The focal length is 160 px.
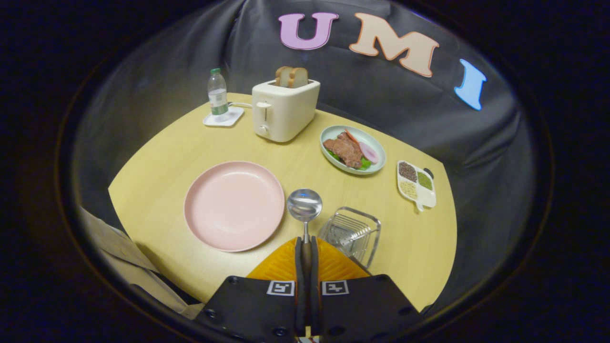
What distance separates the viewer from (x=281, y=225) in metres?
0.282

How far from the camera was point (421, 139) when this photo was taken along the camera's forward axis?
53.9 centimetres

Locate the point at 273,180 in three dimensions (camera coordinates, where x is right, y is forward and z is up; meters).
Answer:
(-0.072, 0.314, -0.008)

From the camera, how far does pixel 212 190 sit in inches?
11.32

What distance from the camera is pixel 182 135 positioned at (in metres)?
0.387

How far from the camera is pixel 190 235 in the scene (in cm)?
22.6

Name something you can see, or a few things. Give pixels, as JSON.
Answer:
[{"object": "table", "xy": [157, 190]}]

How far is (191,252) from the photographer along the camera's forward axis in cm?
20.5

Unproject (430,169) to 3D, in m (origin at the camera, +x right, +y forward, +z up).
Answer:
(0.471, 0.471, 0.034)

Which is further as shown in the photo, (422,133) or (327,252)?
(422,133)

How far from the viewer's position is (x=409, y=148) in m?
0.534

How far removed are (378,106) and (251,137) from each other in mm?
511

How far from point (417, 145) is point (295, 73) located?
603 millimetres

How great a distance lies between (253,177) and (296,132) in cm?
20.1

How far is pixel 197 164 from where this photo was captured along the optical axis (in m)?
0.332

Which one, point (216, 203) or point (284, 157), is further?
point (284, 157)

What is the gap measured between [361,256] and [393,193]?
0.210m

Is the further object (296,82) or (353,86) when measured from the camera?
(353,86)
